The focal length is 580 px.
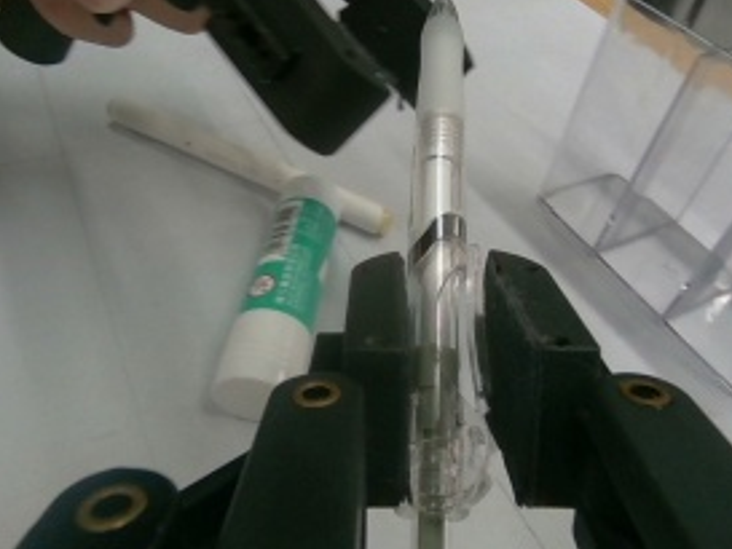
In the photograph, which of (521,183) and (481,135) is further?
(481,135)

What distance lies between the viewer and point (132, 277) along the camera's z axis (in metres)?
0.220

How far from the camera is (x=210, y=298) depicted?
217mm

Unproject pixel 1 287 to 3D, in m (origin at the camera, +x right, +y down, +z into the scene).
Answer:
(-0.128, 0.005, 0.210)

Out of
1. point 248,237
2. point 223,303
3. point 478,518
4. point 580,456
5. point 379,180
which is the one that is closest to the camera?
point 580,456

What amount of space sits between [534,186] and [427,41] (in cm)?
14.6

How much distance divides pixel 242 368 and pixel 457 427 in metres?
0.104

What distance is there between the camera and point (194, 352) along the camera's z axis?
0.659ft

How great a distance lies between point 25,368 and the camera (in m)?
0.190

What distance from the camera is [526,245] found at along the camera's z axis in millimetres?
254

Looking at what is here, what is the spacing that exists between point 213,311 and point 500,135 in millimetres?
184

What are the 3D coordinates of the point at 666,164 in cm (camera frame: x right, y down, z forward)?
(11.1, -4.1, 20.9)

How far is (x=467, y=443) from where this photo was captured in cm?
7.8

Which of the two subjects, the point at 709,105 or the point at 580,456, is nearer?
the point at 580,456

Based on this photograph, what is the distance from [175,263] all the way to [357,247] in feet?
0.235

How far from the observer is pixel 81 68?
31.1 centimetres

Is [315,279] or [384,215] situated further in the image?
[384,215]

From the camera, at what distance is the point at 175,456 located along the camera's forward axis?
0.576 feet

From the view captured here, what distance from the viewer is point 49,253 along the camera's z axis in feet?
0.733

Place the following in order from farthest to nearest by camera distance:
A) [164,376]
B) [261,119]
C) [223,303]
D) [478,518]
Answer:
[261,119]
[223,303]
[164,376]
[478,518]

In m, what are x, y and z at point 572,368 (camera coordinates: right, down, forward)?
(0.024, 0.011, 0.067)

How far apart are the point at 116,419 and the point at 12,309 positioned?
2.37 inches
